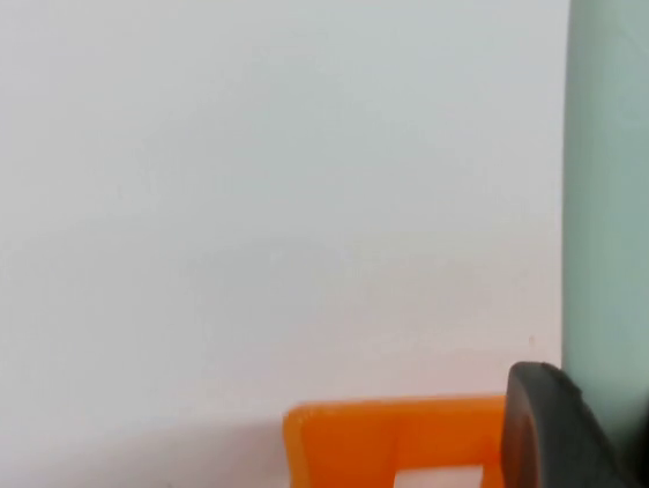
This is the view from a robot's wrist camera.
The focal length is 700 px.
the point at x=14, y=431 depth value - 26.0 cm
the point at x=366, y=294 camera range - 26.2 cm
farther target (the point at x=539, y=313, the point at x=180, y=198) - the point at x=539, y=313
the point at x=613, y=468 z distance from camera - 7.9 cm
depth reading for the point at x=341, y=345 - 27.0 cm
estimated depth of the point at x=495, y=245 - 26.4 cm
